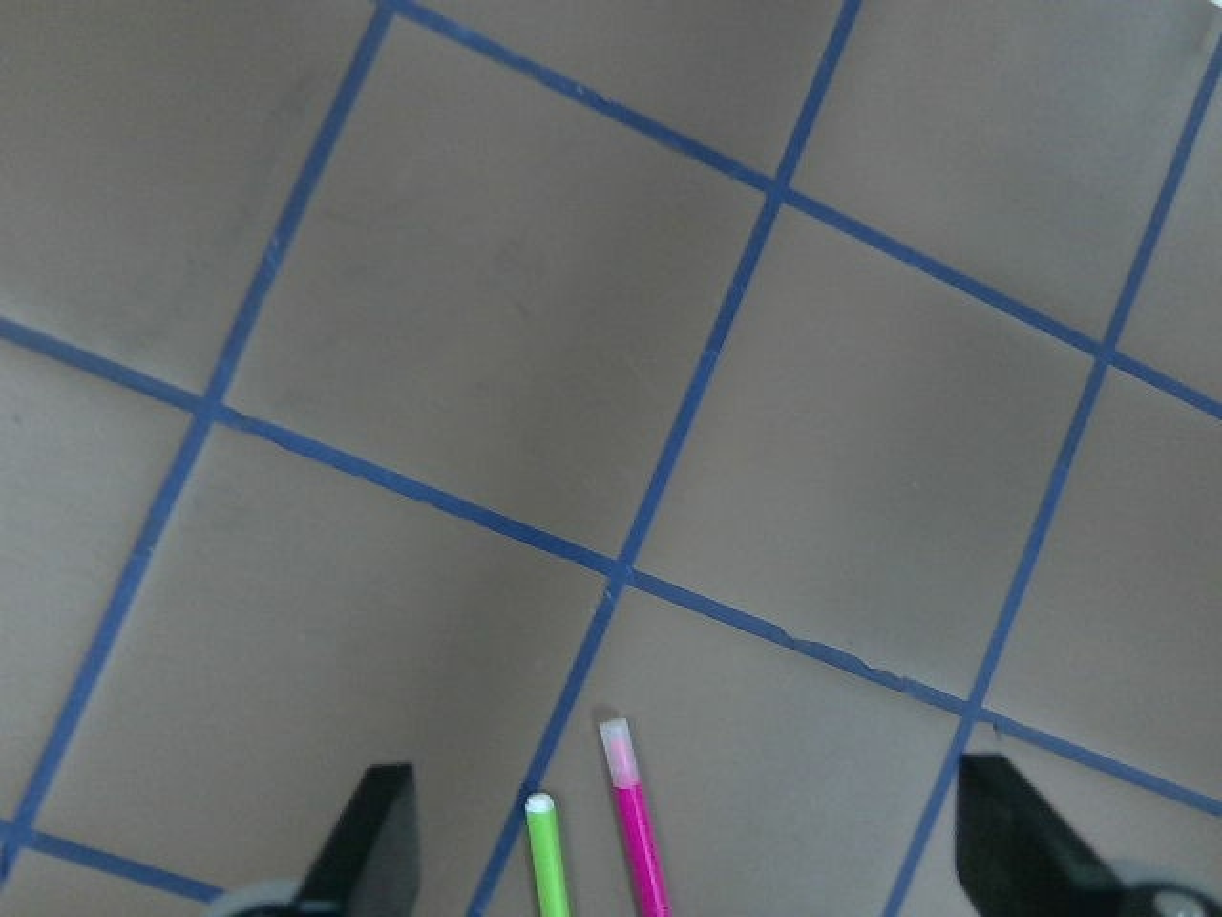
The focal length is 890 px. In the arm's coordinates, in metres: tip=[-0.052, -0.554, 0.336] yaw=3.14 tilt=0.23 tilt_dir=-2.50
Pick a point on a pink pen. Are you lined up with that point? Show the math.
Pink pen: at (617, 740)
Where the gripper would land: (525, 581)
Error right in the picture: about 0.050 m
Error up in the picture: about -0.091 m
Picture right, in the arm's axes = (cos(yaw), sin(yaw)) = (cos(3.14), sin(3.14)) = (-1.000, 0.002)
Picture up, in the arm's axes = (-sin(yaw), cos(yaw)) = (-0.002, -1.000)
Move = error right * picture right + error up * picture up = 0.050 * (-1.000, 0.002) + (-0.091) * (-0.002, -1.000) = (-0.050, 0.091) m
New position = tip + move = (-0.052, -0.554) + (-0.050, 0.091) = (-0.102, -0.463) m
Distance to move = sqrt((-0.050)^2 + 0.091^2) = 0.104 m
Lined up (within 0.02 m)? 0.104 >= 0.02, so no
